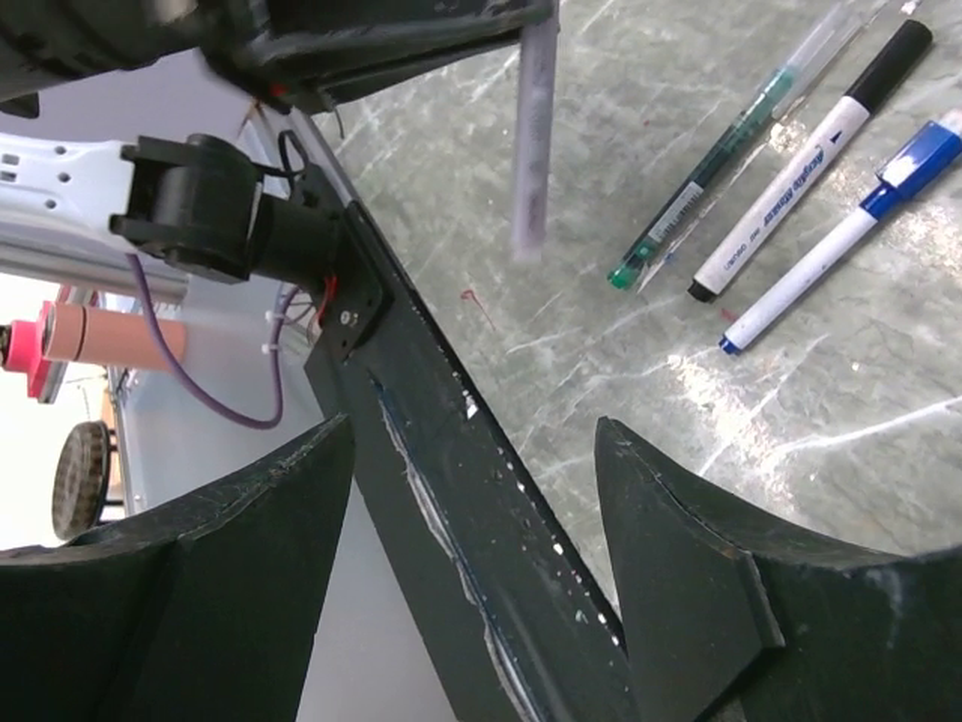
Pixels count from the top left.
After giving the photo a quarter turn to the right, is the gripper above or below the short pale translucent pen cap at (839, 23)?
Above.
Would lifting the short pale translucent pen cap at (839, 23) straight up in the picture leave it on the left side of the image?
No.
